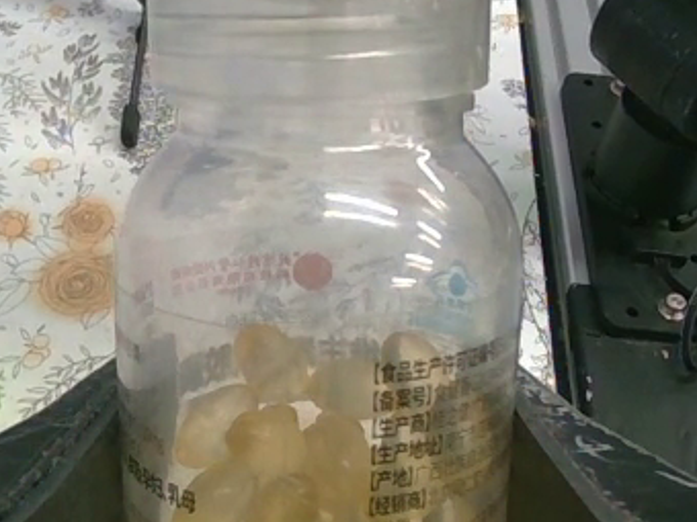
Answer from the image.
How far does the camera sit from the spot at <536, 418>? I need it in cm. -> It's 11.0 cm away.
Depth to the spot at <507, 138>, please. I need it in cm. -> That's 53.4 cm.
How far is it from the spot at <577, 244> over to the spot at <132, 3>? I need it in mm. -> Straight line: 335 mm.
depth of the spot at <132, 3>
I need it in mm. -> The spot at <132, 3> sits about 589 mm away.
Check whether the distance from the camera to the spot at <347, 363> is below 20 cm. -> Yes.
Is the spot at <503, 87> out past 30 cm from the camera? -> Yes.
